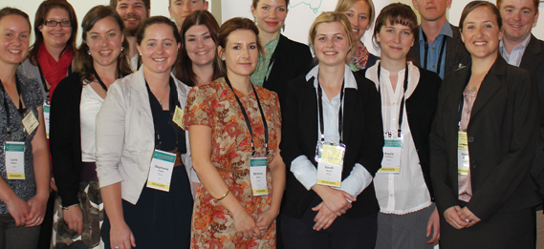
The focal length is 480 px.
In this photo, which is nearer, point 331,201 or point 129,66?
point 331,201

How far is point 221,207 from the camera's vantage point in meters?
2.09

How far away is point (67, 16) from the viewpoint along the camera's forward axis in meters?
2.80

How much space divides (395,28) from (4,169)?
6.76ft

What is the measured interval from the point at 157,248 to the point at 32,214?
0.69 metres

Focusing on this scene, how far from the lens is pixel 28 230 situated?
7.50 ft

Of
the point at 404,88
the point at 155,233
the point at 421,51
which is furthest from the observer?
the point at 421,51

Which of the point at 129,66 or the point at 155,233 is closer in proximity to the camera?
the point at 155,233

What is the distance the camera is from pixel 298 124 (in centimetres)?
231

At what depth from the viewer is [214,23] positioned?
98.0 inches

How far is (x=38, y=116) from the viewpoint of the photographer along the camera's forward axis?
2450 mm

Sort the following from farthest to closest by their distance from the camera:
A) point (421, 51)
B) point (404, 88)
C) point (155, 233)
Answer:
point (421, 51), point (404, 88), point (155, 233)

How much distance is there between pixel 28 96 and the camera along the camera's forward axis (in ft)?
7.92

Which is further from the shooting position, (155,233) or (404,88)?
(404,88)

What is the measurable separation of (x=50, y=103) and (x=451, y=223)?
7.18ft

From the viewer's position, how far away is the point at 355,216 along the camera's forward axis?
226 centimetres

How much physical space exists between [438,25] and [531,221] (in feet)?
4.38

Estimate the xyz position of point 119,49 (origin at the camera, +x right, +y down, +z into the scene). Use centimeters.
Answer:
(-82, -40, 256)

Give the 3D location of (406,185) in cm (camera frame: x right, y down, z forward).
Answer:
(67, 31, 245)

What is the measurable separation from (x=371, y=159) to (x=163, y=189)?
3.16 feet

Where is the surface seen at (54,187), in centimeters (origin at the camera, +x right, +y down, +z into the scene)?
(-120, 35, 260)

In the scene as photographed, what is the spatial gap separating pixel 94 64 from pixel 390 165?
1.63 meters

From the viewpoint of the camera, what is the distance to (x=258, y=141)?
2178 millimetres
